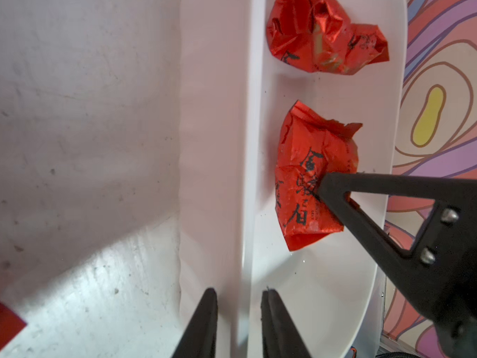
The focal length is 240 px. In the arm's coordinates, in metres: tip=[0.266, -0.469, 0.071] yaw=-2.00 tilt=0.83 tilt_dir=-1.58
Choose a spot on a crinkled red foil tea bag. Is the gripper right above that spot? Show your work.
Crinkled red foil tea bag: pixel (314, 39)
Spot straight below the gripper: (197, 272)
Gap right in the image ≈ 0.079 m
Gap up in the image ≈ 0.114 m
Image right, in the arm's axes = (cos(yaw), sin(yaw)) = (cos(-2.00), sin(-2.00)) = (-0.416, -0.909)
Image up, in the arm's axes = (-sin(yaw), cos(yaw)) = (0.909, -0.416)
Move = gap right × image right + gap up × image up = 0.079 × (-0.416, -0.909) + 0.114 × (0.909, -0.416) = (0.071, -0.119) m
Target = tip + move = (0.266, -0.469) + (0.071, -0.119) = (0.337, -0.588) m
Distance to move = √(0.071² + (-0.119)²) = 0.139 m
Lined up (within 0.02 m)? 0.139 ≥ 0.02, so no
